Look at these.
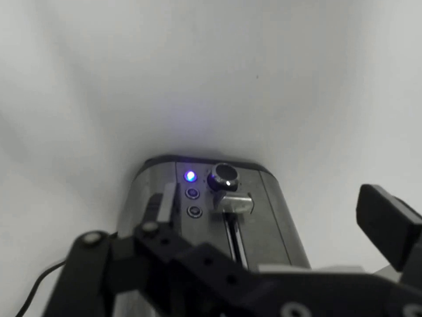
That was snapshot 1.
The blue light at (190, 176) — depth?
The depth is 28.6 cm.
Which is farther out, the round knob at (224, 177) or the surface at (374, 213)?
My answer is the round knob at (224, 177).
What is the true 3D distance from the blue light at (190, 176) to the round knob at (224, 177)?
Estimated: 3.2 cm.
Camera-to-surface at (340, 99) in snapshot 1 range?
30.2 cm, roughly.
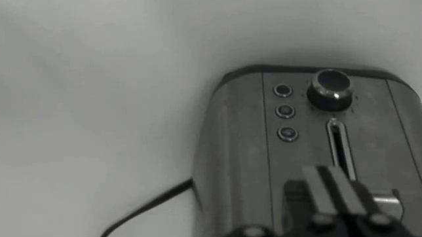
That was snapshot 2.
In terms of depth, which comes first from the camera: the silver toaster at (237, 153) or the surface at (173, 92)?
The silver toaster at (237, 153) is closest.
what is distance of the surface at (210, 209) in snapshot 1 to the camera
It's roughly 26.1 cm from the lens.
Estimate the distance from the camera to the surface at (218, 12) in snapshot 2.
Approximately 31.6 cm.
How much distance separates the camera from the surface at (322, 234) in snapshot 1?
Close to 42.2 cm.
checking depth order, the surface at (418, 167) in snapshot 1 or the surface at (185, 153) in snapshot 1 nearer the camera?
Pretty sure it's the surface at (185, 153) in snapshot 1.
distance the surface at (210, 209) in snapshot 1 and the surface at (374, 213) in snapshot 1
Best guess: 13.7 cm.
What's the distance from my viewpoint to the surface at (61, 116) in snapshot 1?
That's 27.6 cm.
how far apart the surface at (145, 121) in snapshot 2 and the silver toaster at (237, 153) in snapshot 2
Roughly 12.7 cm in a straight line.
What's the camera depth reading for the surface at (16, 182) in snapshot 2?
Roughly 42.7 cm.
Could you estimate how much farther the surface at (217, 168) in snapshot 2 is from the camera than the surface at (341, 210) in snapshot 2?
14.1 cm more distance.
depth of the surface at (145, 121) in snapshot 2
Around 37.6 cm.
